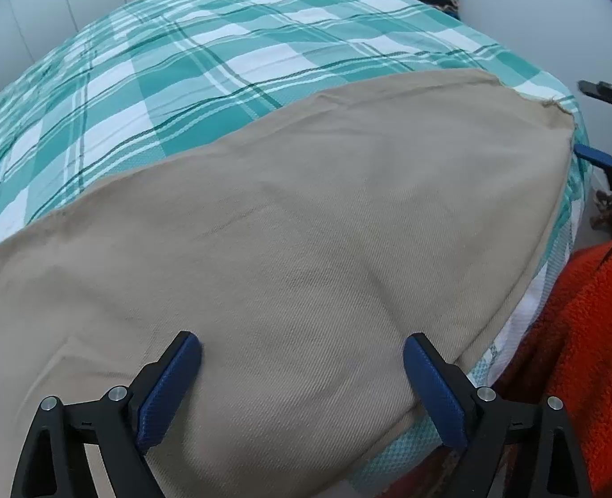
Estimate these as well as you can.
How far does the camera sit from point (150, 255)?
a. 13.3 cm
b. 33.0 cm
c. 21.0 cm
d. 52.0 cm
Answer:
a
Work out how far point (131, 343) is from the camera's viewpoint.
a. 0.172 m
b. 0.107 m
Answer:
b
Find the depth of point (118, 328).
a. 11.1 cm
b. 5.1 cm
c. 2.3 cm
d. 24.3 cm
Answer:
a
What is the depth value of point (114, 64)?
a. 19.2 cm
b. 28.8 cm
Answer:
b
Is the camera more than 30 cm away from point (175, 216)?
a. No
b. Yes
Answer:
a
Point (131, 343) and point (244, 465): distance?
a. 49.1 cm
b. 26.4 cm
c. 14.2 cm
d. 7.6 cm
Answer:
d
